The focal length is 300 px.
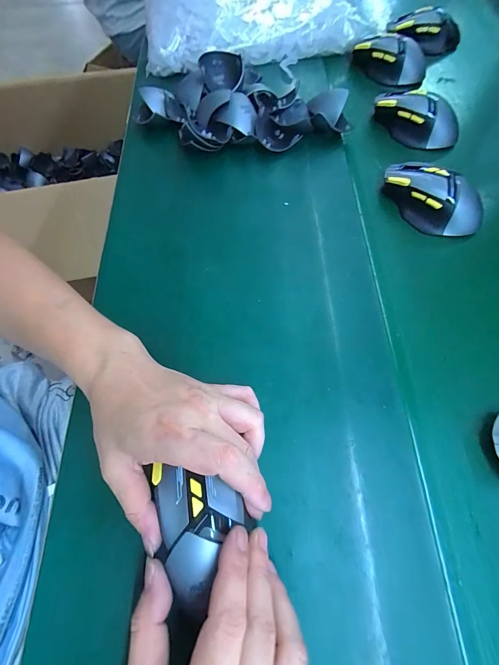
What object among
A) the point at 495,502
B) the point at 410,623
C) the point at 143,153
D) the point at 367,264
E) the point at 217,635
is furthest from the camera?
the point at 143,153

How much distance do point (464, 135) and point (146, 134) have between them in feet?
1.589

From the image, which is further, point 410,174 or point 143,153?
point 143,153

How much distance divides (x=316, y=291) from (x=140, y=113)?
1.172 feet

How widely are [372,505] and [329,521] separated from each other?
0.037 metres

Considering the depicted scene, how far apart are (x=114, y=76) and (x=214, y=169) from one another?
53.0 cm

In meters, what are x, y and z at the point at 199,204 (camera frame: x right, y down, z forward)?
(-0.063, -0.160, 0.371)

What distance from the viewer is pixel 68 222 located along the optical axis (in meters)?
0.600

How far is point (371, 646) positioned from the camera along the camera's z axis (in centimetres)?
20.0

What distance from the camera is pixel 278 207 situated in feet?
1.165

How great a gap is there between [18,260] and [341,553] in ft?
1.188

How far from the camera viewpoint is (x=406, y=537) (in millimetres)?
225

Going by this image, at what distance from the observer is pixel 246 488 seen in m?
0.184

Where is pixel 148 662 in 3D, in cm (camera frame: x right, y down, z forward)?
(-5.8, 18.8, 17.0)

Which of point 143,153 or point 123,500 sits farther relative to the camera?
point 143,153

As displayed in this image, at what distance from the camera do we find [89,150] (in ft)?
2.730

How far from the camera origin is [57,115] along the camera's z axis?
0.768 m

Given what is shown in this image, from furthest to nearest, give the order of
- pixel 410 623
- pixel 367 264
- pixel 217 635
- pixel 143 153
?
pixel 143 153
pixel 367 264
pixel 410 623
pixel 217 635

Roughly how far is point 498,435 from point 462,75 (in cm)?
55.7

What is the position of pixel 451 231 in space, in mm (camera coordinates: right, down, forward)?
(227, -114, 335)

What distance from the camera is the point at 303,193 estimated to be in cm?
35.7

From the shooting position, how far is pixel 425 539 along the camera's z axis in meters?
0.226

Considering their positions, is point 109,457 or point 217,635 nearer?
point 217,635
